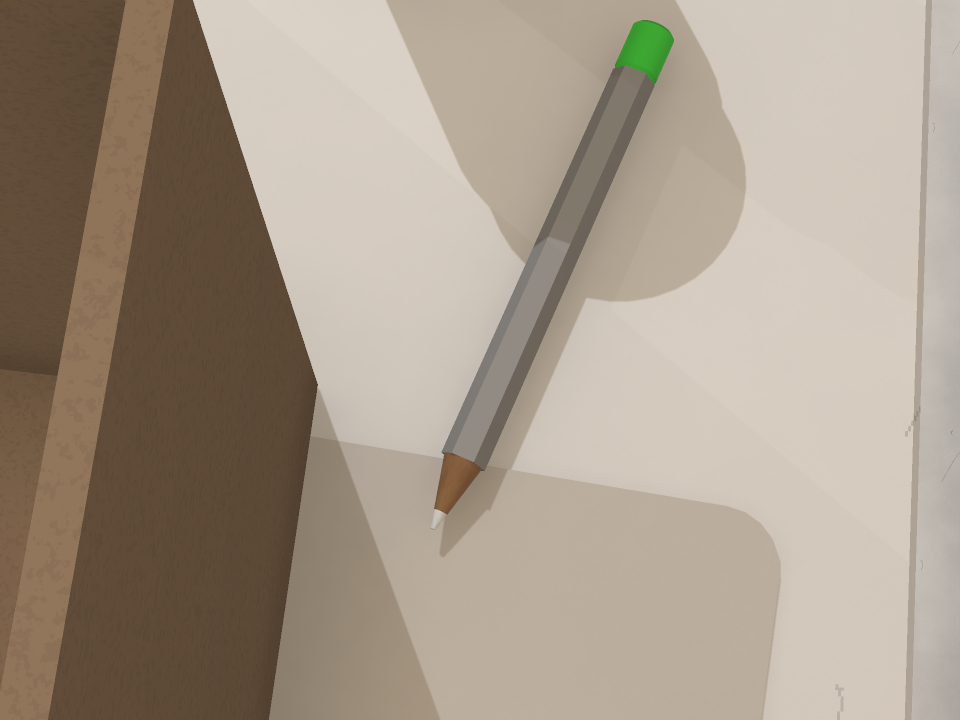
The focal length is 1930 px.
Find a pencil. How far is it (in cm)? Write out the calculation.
Pixel: (551, 263)
Edges: (433, 528), (658, 24)
Apparent size = sqrt((658 - 433)**2 + (528 - 24)**2) = 552 px
True size ~ 13.4 cm
Depth = focal length * true size / apparent size = 1930 * 13.4 / 552 = 46.9 cm
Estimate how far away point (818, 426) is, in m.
0.454
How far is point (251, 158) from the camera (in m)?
0.471
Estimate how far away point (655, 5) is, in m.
0.482
